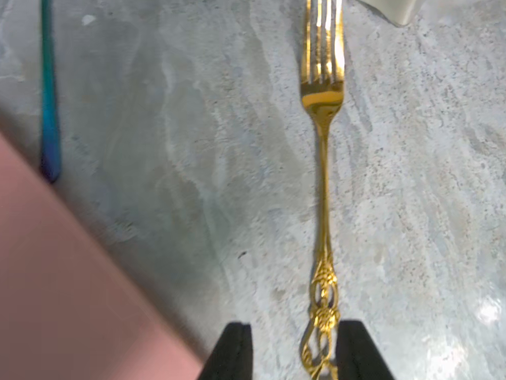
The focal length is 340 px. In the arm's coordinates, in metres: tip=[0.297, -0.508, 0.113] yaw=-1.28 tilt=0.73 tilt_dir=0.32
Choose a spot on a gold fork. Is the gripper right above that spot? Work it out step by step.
Gold fork: pixel (321, 79)
Going straight down, the gripper lands at: (300, 285)
Offset right in the image ~ 0.015 m
Offset up in the image ~ 0.114 m
Image right, in the arm's axes = (cos(yaw), sin(yaw)) = (cos(-1.28), sin(-1.28)) = (0.287, -0.958)
Image up, in the arm's axes = (-sin(yaw), cos(yaw)) = (0.958, 0.287)
Move = offset right * image right + offset up * image up = 0.015 * (0.287, -0.958) + 0.114 * (0.958, 0.287) = (0.114, 0.018) m
New position = tip + move = (0.297, -0.508) + (0.114, 0.018) = (0.411, -0.490) m
Length of the move = sqrt(0.114**2 + 0.018**2) = 0.115 m
Lined up (within 0.02 m)? 0.115 >= 0.02, so no
